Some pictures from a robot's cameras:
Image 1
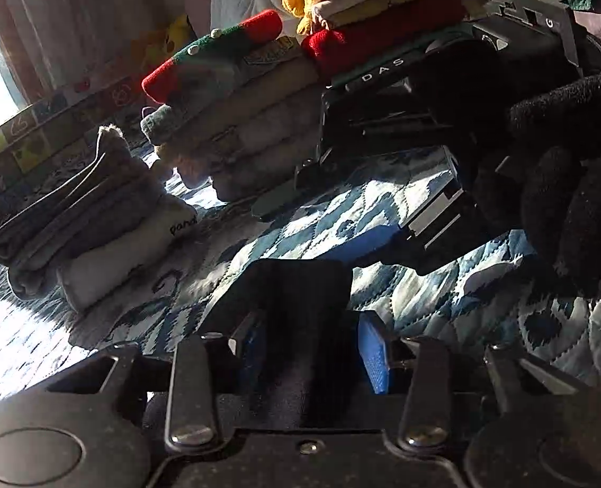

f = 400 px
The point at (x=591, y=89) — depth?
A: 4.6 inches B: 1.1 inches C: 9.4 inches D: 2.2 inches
A
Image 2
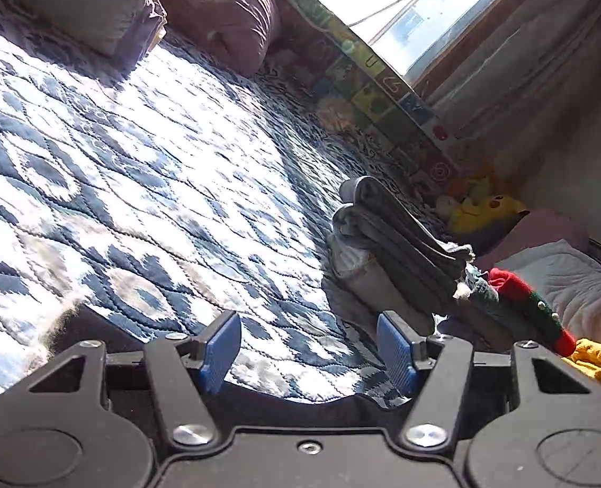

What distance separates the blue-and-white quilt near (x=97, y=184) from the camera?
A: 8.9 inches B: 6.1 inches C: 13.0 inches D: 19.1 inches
C
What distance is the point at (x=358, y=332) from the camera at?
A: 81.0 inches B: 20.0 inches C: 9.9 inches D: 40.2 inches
B
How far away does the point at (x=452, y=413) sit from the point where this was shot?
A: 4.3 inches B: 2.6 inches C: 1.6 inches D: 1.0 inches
B
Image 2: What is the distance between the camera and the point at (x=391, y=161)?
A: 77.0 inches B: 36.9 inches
A
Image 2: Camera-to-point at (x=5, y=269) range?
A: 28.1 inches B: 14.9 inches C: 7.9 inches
C
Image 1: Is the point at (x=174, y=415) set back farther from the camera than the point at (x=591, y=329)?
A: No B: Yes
A
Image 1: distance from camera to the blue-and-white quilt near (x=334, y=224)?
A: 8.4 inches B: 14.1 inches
B
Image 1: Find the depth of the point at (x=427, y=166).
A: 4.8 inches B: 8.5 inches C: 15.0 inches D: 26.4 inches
C
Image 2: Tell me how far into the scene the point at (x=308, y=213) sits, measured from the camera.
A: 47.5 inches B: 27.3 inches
B
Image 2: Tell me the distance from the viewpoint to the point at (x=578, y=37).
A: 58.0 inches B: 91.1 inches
A
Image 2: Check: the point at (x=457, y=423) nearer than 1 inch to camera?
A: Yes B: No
B
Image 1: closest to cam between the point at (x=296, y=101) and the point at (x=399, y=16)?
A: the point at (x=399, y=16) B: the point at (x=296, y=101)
A
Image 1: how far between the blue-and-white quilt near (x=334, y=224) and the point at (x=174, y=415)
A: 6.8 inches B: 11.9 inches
B
